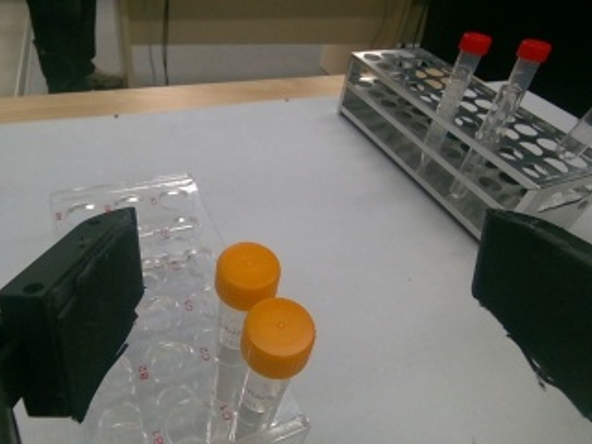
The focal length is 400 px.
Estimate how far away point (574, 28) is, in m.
1.00
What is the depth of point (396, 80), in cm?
39.3
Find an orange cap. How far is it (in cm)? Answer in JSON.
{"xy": [278, 332], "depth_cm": 11.3}
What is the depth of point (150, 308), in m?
0.17
